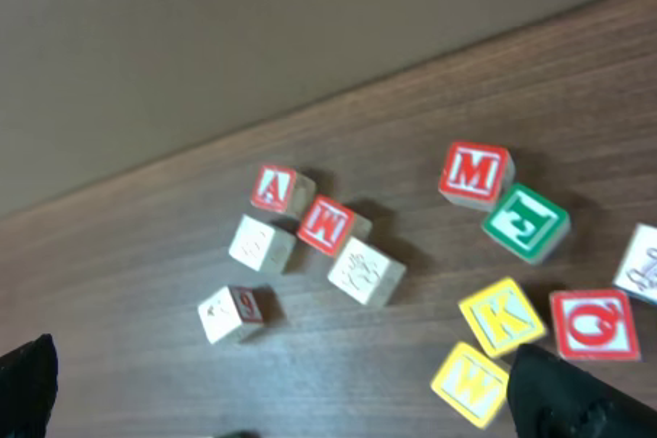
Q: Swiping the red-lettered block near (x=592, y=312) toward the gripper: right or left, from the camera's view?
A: left
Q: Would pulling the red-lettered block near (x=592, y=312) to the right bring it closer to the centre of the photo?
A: no
